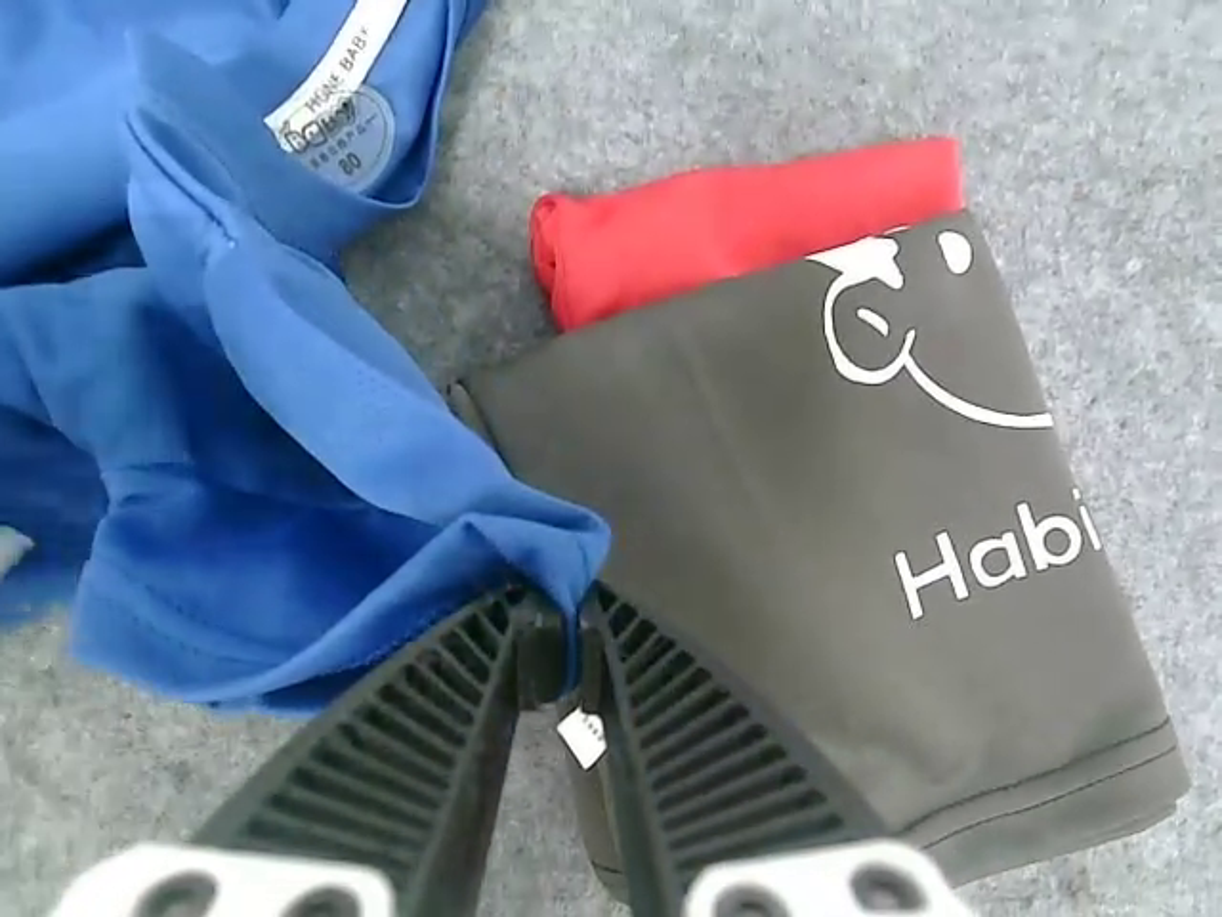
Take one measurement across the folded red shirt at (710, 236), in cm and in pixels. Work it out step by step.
Real span ≈ 14.1 cm
Opposite edges: (534, 266), (963, 194)
Span in pixels = √((963 − 534)² + (266 − 194)²) = 435 px
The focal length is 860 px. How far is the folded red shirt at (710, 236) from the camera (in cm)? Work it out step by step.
Depth = focal length × real span ÷ span in pixels = 860 × 14.1 ÷ 435 = 27.9 cm
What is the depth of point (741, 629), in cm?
20.6
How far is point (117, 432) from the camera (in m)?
0.164
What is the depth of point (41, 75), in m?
0.233
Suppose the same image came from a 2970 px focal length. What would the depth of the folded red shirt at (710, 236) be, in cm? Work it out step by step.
Depth = focal length × real span ÷ span in pixels = 2970 × 14.1 ÷ 435 = 96.3 cm
